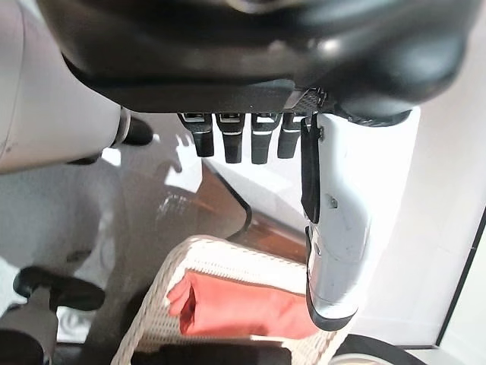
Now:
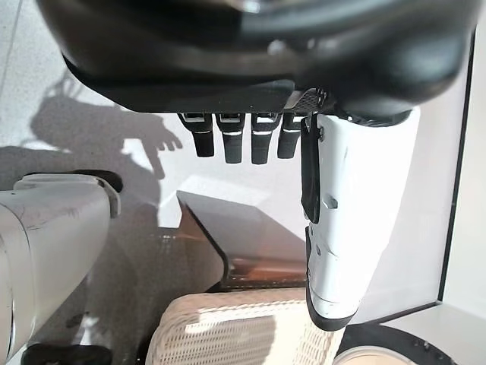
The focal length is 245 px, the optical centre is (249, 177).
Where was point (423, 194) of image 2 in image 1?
[443, 230]
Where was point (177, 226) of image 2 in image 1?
[195, 191]
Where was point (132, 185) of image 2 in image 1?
[163, 137]
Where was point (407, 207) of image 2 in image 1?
[424, 239]
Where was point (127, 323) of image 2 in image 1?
[124, 274]
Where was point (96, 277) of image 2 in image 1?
[106, 218]
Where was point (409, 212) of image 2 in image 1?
[425, 244]
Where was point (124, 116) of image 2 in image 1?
hidden
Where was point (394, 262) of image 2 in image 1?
[398, 292]
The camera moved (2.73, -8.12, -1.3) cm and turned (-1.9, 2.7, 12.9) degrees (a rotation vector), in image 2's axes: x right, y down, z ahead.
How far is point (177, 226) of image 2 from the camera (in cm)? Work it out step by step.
In image 1: (195, 191)
Lens distortion: small
With the camera's turn undone = (195, 191) rotated by (1.9, -2.7, -12.9) degrees = (187, 196)
Disparity in y = 196 − 226 = -30 px
Pixels from centre = 196 − 177 = 19 px
Depth = (focal length × move down − pixels from centre × move ahead) / disparity = (245 × (-8.12) − 19 × (-1.3)) / (-30) = (-1989.4 − (-24.7)) / (-30) = -1964.7 / (-30) = 65.5 cm
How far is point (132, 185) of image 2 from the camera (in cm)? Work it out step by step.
In image 1: (163, 137)
Lens distortion: small
With the camera's turn undone = (163, 137) rotated by (1.9, -2.7, -12.9) degrees = (142, 150)
Disparity in y = 150 − 185 = -35 px
Pixels from centre = 150 − 177 = -27 px
Depth = (focal length × move down − pixels from centre × move ahead) / disparity = (245 × (-8.12) − (-27) × (-1.3)) / (-35) = (-1989.4 − 35.1) / (-35) = -2024.5 / (-35) = 57.8 cm
